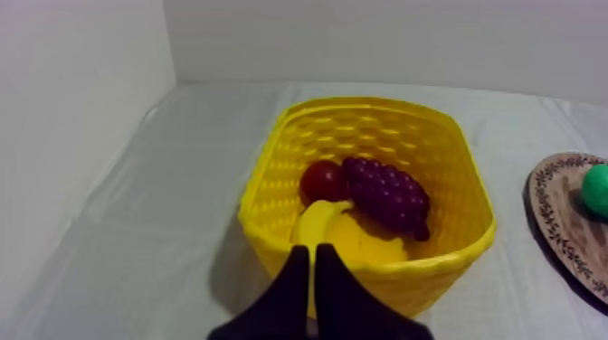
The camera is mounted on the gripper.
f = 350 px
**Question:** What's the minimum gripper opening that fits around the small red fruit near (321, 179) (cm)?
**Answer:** About 5.0 centimetres.

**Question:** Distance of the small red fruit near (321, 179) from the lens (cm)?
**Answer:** Looks like 37.6 centimetres.

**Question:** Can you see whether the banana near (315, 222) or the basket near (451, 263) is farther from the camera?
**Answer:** The banana is farther.

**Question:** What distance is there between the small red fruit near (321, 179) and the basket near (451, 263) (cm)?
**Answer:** They're about 19.6 centimetres apart.

